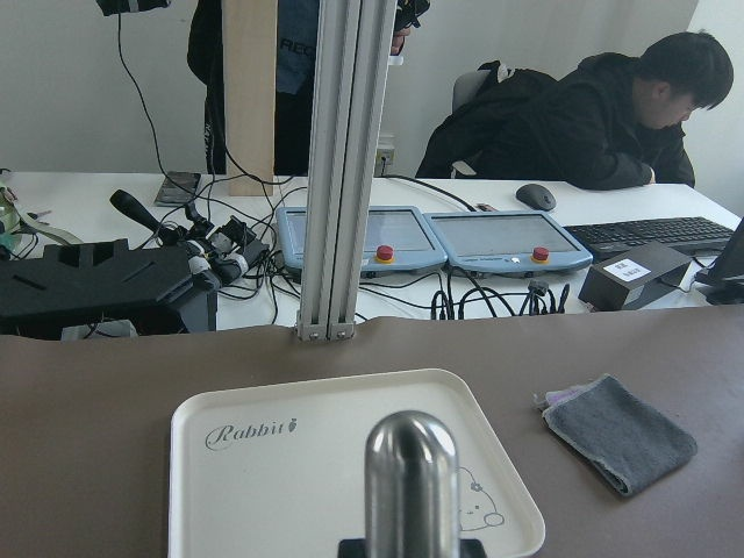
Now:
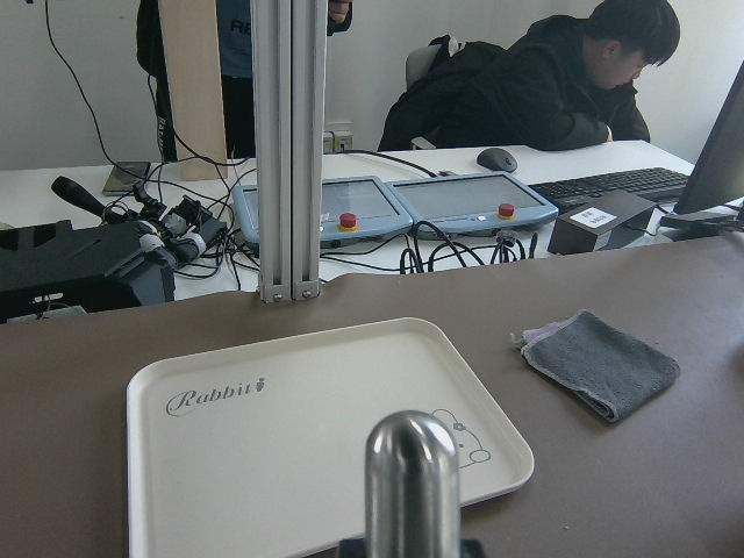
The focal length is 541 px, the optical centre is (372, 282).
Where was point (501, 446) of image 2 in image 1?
[515, 511]
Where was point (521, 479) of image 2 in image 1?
[531, 549]
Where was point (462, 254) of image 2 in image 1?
[493, 299]
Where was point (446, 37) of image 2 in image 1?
[496, 63]
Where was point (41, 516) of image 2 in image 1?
[89, 538]
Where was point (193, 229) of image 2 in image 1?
[237, 250]
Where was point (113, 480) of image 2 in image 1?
[154, 509]
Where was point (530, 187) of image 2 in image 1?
[567, 230]
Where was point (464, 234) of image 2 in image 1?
[497, 274]
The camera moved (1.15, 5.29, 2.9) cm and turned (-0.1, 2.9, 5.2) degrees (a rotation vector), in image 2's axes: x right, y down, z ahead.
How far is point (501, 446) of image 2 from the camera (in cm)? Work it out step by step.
Same point in image 1: (515, 511)
Lens distortion: small
With the camera's turn undone = (515, 511) rotated by (0.1, -2.9, -5.2) degrees = (506, 494)
Shift in y = 494 - 446 = 48 px
Pixels from centre = 494 - 282 = 212 px
Depth = (focal length * move down - pixels from centre * move ahead) / shift = (541 * 5.29 - 212 * 2.9) / 48 = (2861.89 - 614.8) / 48 = 2247.09 / 48 = 46.8 cm
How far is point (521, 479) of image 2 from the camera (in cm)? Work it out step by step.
Same point in image 1: (531, 549)
Lens distortion: small
With the camera's turn undone = (531, 549) rotated by (0.1, -2.9, -5.2) degrees = (525, 530)
Shift in y = 530 - 479 = 51 px
Pixels from centre = 530 - 282 = 248 px
Depth = (focal length * move down - pixels from centre * move ahead) / shift = (541 * 5.29 - 248 * 2.9) / 51 = (2861.89 - 719.2) / 51 = 2142.69 / 51 = 42.0 cm
